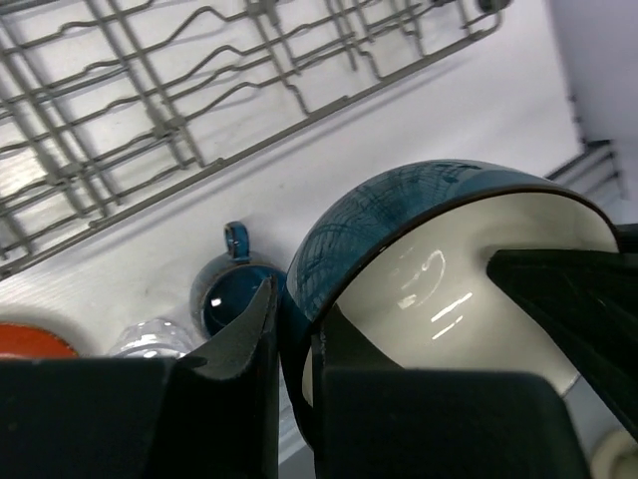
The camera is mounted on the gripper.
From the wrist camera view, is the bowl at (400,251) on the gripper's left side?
no
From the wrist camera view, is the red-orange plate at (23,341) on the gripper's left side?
yes
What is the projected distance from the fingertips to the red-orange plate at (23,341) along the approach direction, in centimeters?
3.7cm
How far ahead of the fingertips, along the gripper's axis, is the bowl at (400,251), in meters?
0.018m
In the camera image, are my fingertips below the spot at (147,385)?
no
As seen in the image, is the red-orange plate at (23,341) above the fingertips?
no
